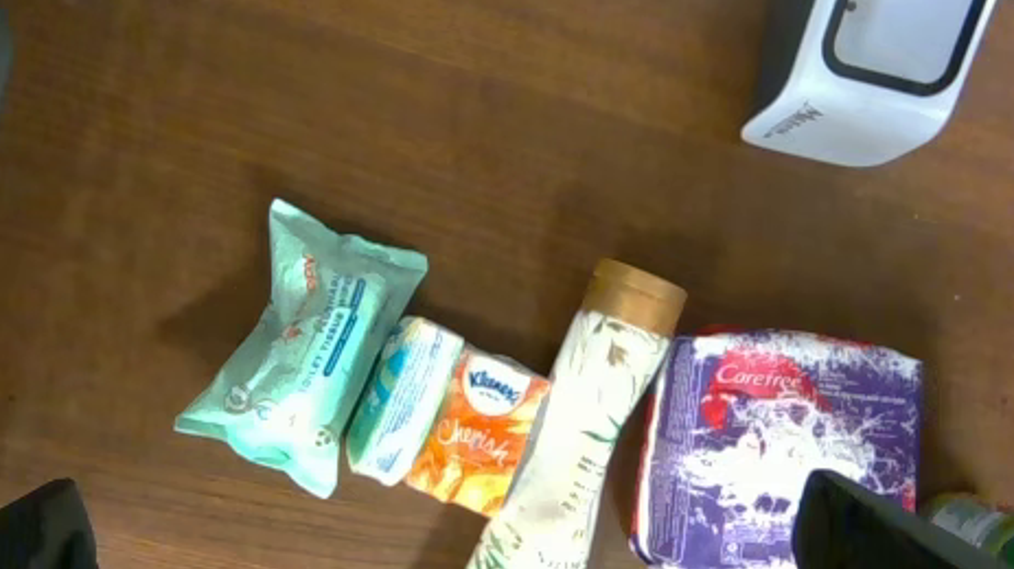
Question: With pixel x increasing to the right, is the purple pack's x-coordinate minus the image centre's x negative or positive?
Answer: positive

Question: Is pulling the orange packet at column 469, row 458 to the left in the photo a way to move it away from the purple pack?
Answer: yes

